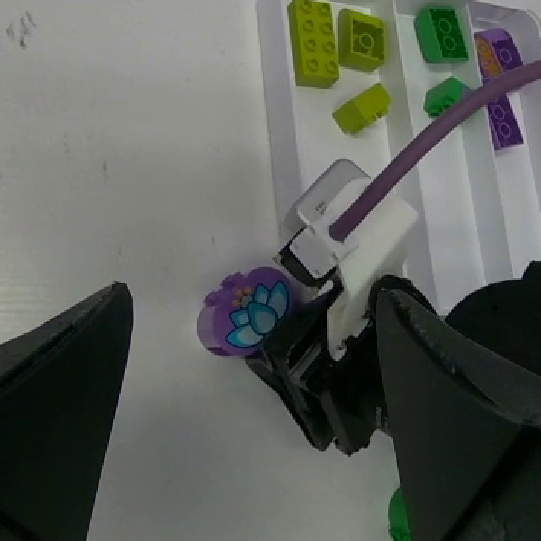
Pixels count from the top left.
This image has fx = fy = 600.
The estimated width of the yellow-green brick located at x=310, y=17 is 32 millimetres.
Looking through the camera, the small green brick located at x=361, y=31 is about 481 millimetres away.
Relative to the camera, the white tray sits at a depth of 488 millimetres.
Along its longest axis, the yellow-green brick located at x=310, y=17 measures 67 millimetres.
